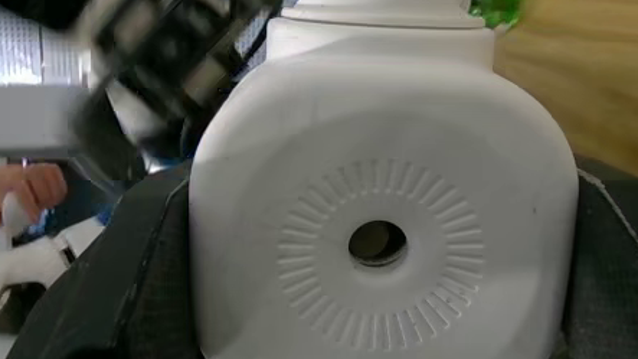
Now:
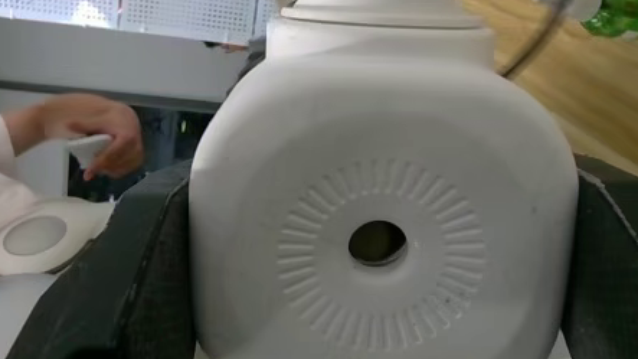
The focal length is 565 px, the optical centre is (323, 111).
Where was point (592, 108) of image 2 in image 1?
hidden
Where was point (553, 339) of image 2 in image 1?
on the gripper
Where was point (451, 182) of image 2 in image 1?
moved
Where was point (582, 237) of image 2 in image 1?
on the gripper
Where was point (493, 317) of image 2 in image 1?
moved
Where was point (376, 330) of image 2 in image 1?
moved
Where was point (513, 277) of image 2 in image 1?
moved
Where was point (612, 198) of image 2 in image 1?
on the gripper
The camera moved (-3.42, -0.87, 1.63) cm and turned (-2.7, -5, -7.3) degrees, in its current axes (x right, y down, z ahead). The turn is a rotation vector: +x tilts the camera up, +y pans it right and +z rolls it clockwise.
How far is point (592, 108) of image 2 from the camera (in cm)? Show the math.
In image 1: hidden, so can't triangulate
Depth by eye ≈ 42.5 cm
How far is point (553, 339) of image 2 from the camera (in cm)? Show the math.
In image 1: it moves with the camera, so can't triangulate
Depth by eye ≈ 8.6 cm
